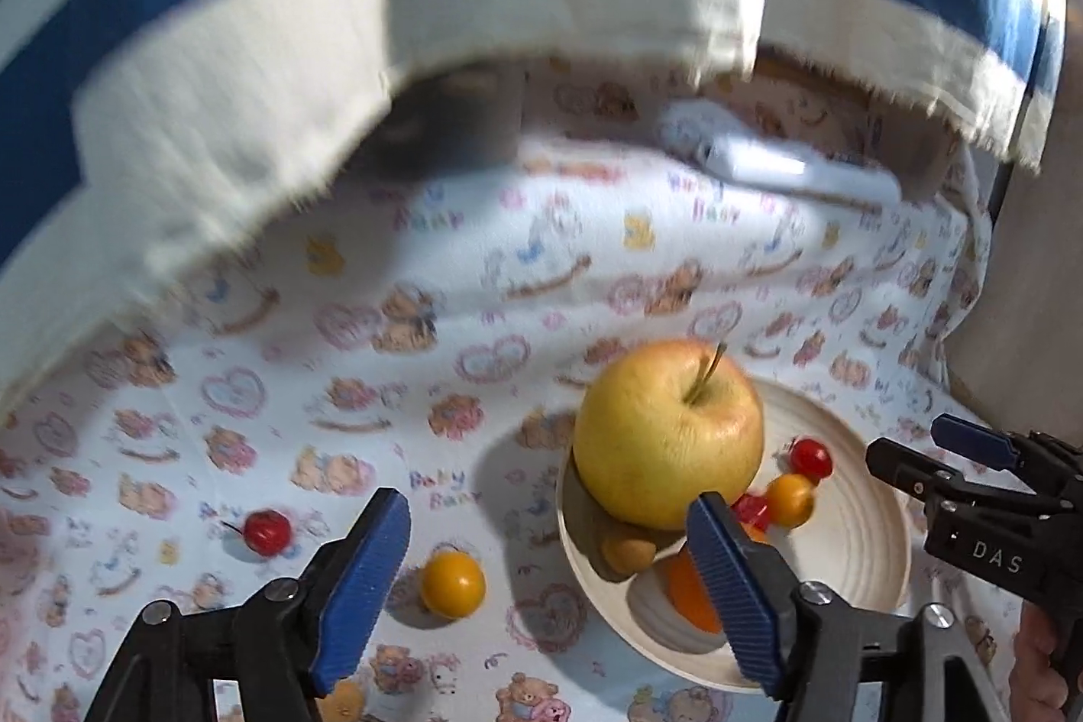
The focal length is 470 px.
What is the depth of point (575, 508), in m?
0.210
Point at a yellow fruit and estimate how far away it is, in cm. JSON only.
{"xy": [651, 443], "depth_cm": 18.0}
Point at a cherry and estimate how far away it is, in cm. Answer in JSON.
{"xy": [807, 454], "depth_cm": 23.8}
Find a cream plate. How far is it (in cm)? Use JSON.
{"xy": [854, 543], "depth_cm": 20.6}
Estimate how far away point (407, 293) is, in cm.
18.5
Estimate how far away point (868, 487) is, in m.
0.224
